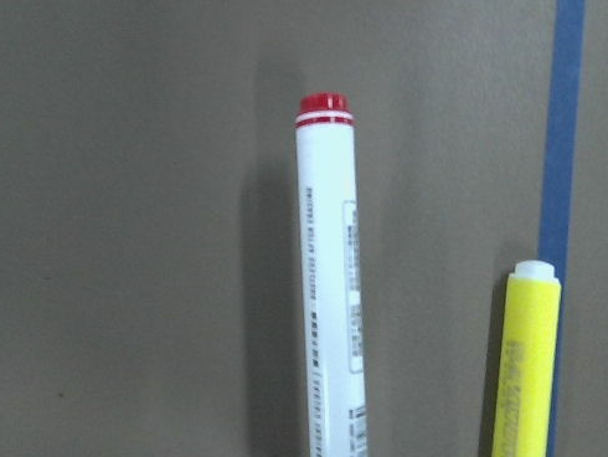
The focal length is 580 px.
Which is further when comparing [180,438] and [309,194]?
[180,438]

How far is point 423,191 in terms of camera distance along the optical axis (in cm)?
19.1

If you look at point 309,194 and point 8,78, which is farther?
point 8,78

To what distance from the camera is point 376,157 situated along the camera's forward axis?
0.19 meters

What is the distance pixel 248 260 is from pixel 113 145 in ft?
0.19

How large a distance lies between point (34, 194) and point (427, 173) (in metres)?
0.13

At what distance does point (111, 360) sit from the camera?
18.1 cm

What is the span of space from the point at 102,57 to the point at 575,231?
0.548 feet

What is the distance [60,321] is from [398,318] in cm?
10.8

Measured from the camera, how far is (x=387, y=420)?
0.18 metres

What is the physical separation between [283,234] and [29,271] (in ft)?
0.27

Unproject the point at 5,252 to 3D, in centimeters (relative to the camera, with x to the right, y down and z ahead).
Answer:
(-9.4, 0.8, 18.2)

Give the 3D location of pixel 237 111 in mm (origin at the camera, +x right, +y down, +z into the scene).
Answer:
(-22, -39, 189)

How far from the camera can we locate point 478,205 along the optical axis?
0.630 feet

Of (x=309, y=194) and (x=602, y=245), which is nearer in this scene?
(x=309, y=194)

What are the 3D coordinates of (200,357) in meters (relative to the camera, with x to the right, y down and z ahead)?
(-0.033, 0.041, 0.183)

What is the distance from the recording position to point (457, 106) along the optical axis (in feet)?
0.64

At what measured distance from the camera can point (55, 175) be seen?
18.4 cm

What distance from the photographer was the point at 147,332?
7.19 inches

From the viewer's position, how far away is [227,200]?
18.7cm

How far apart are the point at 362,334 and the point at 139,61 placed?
0.378ft
